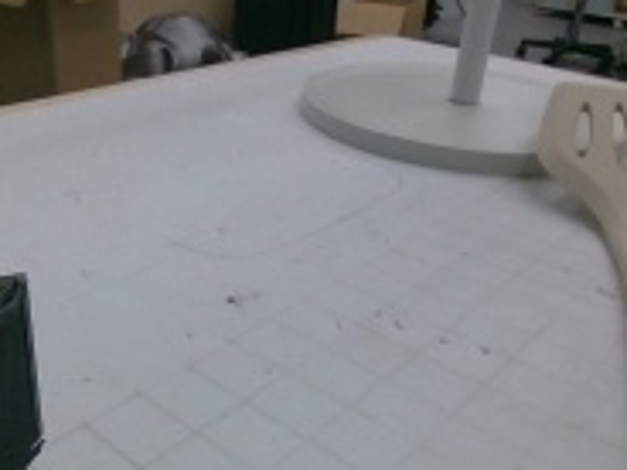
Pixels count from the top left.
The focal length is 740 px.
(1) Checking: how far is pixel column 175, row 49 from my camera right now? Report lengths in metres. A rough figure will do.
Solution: 2.52 metres, roughly.
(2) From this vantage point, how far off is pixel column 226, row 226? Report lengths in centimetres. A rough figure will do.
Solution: It's 32 centimetres away.
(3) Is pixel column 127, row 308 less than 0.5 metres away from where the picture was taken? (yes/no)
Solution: yes
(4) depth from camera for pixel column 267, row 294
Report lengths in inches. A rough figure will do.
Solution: Roughly 11 inches.
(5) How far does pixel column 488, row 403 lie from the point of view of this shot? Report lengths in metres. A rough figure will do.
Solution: The depth is 0.22 metres.
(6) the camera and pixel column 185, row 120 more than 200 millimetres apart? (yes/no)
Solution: yes
